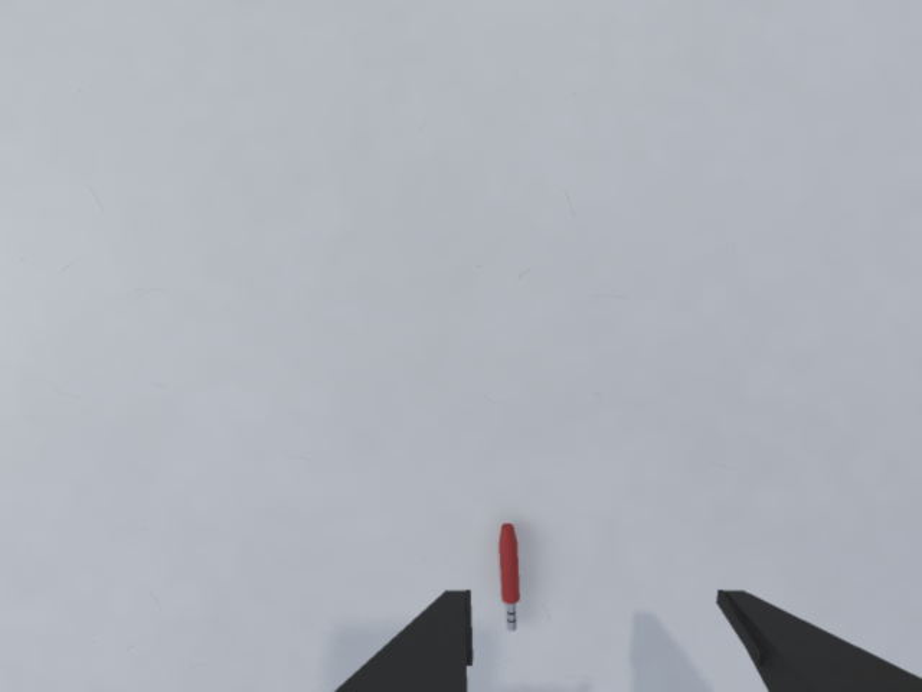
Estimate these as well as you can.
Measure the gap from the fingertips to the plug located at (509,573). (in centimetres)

6.5

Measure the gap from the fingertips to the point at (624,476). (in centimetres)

6.4

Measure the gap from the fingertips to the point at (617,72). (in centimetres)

15.1

